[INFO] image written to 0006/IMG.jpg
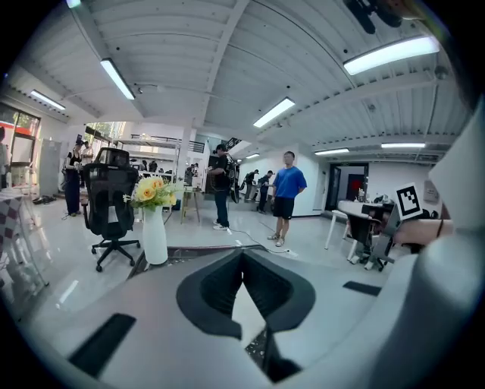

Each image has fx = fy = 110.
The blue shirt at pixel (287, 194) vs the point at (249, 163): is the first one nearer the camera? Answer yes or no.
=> Yes.
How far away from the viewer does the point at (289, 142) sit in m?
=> 3.98
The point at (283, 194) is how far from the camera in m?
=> 1.86
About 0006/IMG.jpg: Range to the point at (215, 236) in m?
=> 2.02
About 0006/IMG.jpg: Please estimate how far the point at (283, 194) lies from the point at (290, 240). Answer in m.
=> 1.07
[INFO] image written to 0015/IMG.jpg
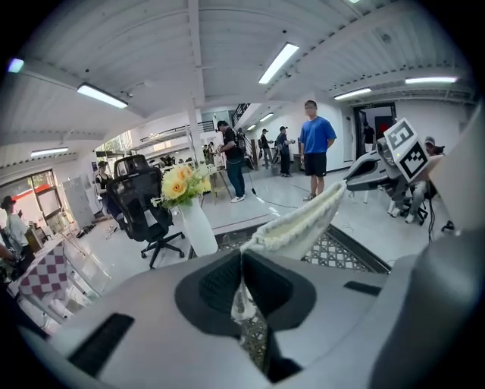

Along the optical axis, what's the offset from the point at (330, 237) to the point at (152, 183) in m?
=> 0.58
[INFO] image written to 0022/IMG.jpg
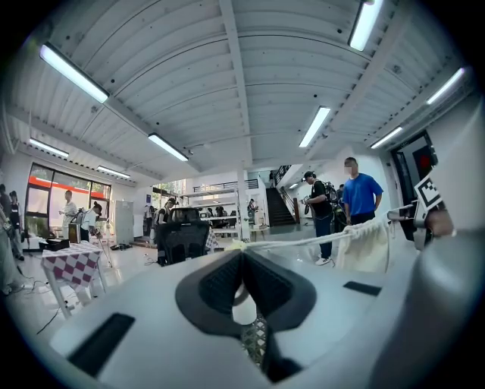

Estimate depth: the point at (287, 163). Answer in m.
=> 3.76
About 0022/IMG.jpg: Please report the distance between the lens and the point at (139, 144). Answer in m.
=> 2.13
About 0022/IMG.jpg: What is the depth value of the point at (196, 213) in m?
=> 1.17
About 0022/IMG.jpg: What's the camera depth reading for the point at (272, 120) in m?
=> 2.10
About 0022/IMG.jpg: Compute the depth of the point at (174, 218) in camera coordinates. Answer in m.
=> 1.01
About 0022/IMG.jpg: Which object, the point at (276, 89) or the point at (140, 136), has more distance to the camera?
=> point at (140, 136)
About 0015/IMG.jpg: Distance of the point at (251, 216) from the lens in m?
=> 1.85
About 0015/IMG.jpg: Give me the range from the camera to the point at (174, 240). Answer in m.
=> 1.47
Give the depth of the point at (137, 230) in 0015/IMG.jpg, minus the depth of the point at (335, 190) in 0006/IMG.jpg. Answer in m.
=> -3.62
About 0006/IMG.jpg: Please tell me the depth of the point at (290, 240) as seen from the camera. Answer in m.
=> 2.17
